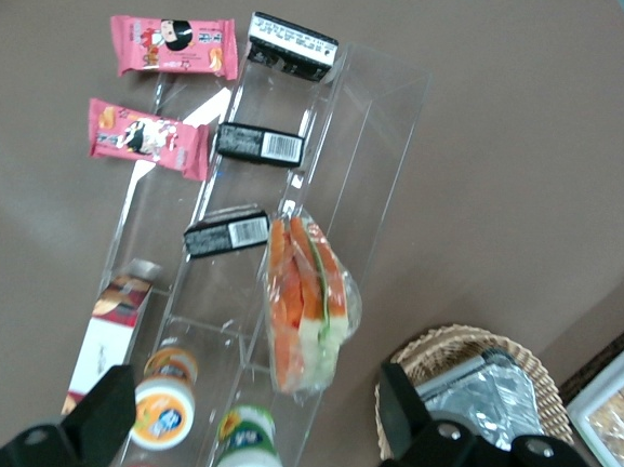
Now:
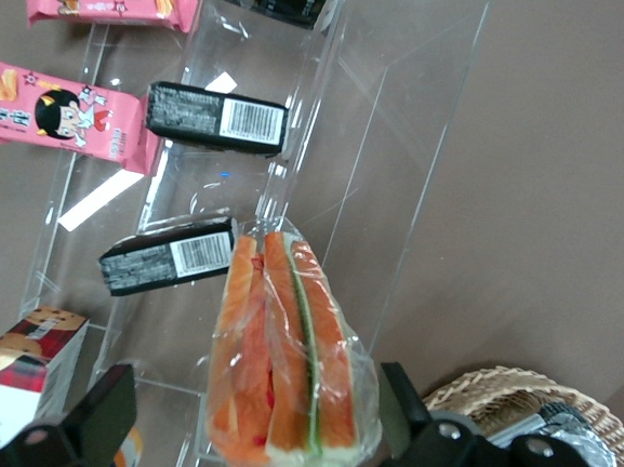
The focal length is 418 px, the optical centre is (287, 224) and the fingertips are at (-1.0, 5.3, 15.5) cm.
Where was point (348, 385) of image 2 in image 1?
[343, 293]
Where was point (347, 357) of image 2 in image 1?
[343, 280]
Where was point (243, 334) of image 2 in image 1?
[283, 271]
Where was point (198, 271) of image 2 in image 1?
[246, 243]
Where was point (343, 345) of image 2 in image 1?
[340, 275]
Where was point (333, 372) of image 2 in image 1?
[335, 286]
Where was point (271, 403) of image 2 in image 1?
[303, 301]
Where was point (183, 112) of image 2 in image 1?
[238, 141]
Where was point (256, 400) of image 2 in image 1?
[295, 300]
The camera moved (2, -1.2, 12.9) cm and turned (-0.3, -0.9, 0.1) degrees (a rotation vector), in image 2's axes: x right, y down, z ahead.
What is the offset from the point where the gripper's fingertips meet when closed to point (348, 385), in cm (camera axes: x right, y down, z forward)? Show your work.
Match in image 1: (343, 293)
Lens distortion: small
Without the rotation = (343, 293) rotated by (0.3, 0.9, -0.1) degrees = (350, 291)
Parallax in y = 291 - 385 = -94 px
Pixels from centre = 291 - 224 = 67 px
Depth = (focal length * move down - pixels from centre * move ahead) / parallax = (418 * (-1.2) - 67 * 12.9) / (-94) = (-501.6 - 864.3) / (-94) = -1365.9 / (-94) = 14.5 cm
Right of the camera = (x - centre x) * depth / focal length = (348 - 287) * 14.5 / 418 = 2.1 cm
Down from the camera = (y - centre y) * depth / focal length = (385 - 224) * 14.5 / 418 = 5.6 cm
Offset = (right, down, depth) - fingertips = (2.1, 5.6, 14.5) - (-1.0, 5.3, 15.5) = (3.1, 0.3, -1.0) cm
If I closed now, would that point be between the fingertips? maybe
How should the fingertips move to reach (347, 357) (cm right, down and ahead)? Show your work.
Match in image 1: (343, 280)
Lens distortion: small
Without the rotation = (343, 280) rotated by (0.3, 0.9, -0.1) degrees = (350, 278)
Parallax in y = 278 - 357 = -79 px
Pixels from centre = 278 - 224 = 54 px
Depth = (focal length * move down - pixels from centre * move ahead) / parallax = (418 * (-1.2) - 54 * 12.9) / (-79) = (-501.6 - 696.6) / (-79) = -1198.2 / (-79) = 15.2 cm
Right of the camera = (x - centre x) * depth / focal length = (347 - 287) * 15.2 / 418 = 2.2 cm
Down from the camera = (y - centre y) * depth / focal length = (357 - 224) * 15.2 / 418 = 4.8 cm
Offset = (right, down, depth) - fingertips = (2.2, 4.8, 15.2) - (-1.0, 5.3, 15.5) = (3.2, -0.5, -0.3) cm
If I closed now, would that point be between the fingertips? maybe
